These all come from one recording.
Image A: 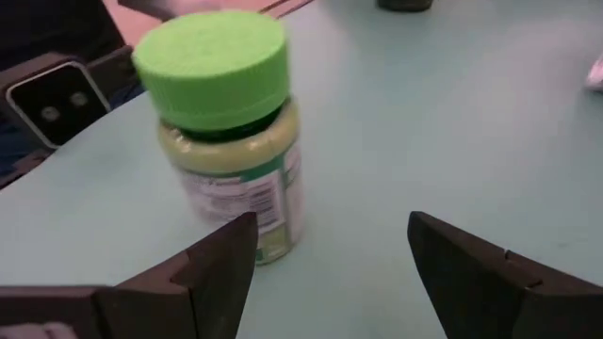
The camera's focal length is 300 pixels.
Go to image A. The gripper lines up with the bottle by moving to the left.
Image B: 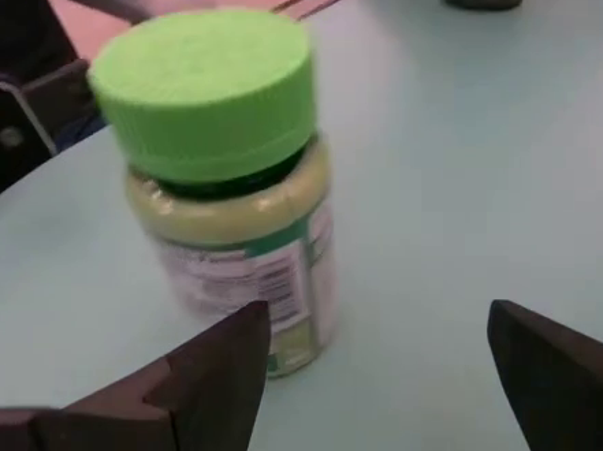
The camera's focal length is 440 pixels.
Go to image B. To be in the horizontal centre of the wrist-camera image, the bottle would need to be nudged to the right.
